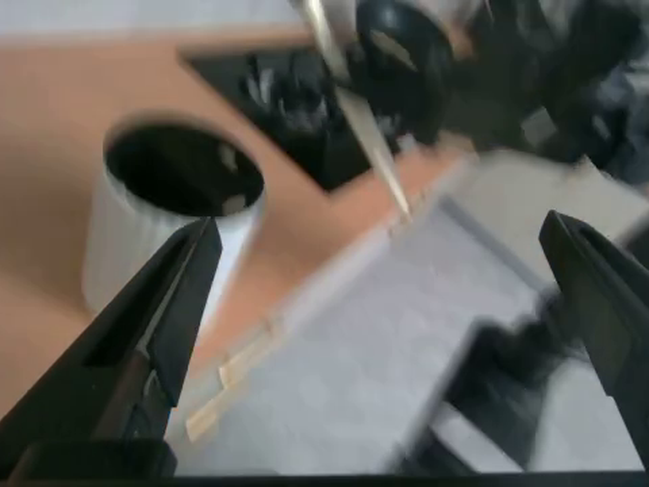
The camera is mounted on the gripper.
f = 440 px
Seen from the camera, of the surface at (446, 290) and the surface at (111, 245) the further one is the surface at (446, 290).
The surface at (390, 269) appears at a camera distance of 199 centimeters.
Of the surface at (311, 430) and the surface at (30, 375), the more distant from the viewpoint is the surface at (311, 430).
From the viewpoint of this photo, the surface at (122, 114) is 71 centimeters away.
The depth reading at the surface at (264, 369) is 141 centimeters.
